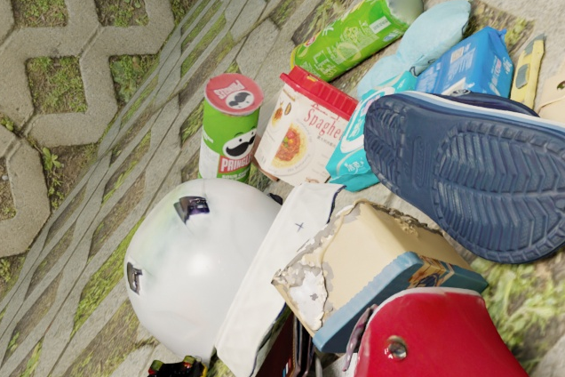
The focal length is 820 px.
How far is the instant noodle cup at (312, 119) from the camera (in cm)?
99.1
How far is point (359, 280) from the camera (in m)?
0.533
